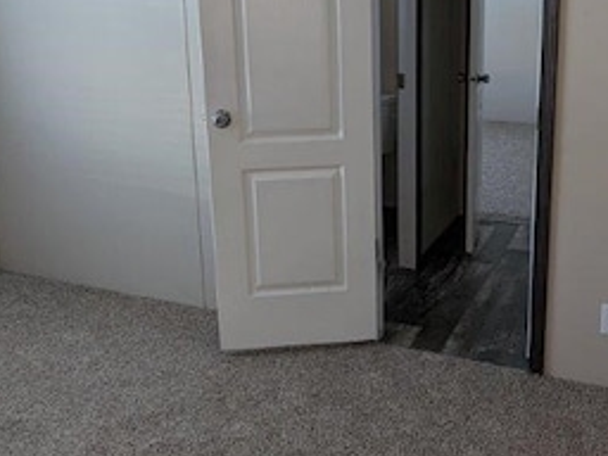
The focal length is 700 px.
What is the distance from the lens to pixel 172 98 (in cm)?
313

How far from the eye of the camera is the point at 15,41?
3.43 m

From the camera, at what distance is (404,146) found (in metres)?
3.52

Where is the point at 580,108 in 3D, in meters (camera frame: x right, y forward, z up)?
(0.95, 2.31, 0.41)

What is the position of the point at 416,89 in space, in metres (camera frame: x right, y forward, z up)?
(0.57, 3.42, 0.70)

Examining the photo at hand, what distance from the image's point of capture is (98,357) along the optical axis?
3.00 meters

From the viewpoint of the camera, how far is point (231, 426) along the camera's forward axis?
2503mm

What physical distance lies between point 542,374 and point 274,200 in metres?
1.21

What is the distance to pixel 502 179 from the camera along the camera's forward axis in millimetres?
5318

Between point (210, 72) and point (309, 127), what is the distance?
1.39ft

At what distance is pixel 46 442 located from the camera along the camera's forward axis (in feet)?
8.16

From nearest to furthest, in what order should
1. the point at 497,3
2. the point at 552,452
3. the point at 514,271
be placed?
1. the point at 552,452
2. the point at 514,271
3. the point at 497,3

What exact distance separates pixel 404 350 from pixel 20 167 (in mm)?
2130

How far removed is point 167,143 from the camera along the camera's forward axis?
3217 millimetres

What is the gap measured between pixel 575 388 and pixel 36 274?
8.81ft

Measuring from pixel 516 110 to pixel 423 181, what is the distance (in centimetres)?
420

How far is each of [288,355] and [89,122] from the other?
1.45 metres

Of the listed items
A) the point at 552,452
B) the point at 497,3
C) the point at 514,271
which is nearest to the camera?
the point at 552,452

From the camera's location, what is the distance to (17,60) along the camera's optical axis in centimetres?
346

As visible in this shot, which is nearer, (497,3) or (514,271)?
(514,271)

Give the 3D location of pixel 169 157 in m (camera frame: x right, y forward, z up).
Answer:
(-0.59, 3.24, 0.33)
